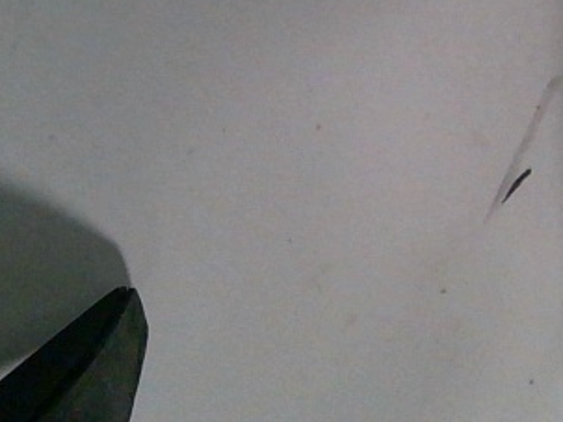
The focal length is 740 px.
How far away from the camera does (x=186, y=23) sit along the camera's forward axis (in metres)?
0.09

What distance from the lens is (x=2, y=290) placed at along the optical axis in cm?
9.2

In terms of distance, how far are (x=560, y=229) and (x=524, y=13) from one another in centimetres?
8.8

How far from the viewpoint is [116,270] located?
0.10m

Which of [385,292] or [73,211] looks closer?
[73,211]

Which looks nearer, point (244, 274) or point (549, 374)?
point (244, 274)

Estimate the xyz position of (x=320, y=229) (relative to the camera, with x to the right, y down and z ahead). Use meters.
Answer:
(0.007, 0.003, 0.129)

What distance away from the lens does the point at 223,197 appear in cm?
11.0

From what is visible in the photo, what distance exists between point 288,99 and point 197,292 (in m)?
0.03

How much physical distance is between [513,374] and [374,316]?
0.10m

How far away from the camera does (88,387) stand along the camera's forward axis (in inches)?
3.35

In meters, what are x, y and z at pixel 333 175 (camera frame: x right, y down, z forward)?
(0.009, -0.006, 0.126)

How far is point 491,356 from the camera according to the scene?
0.21m

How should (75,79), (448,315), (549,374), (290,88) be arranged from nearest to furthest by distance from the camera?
(75,79)
(290,88)
(448,315)
(549,374)

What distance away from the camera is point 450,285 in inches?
6.96

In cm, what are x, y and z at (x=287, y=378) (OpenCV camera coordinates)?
(0.1, 3.0, 14.0)

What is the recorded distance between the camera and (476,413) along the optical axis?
224 mm

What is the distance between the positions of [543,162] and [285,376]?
0.314 ft

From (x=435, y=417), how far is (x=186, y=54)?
14.0 centimetres

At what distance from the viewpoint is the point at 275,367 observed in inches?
5.37

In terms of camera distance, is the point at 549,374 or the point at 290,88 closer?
the point at 290,88

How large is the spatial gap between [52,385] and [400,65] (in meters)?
0.08

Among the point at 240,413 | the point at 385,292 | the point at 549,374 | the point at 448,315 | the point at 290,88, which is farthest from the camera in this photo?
the point at 549,374
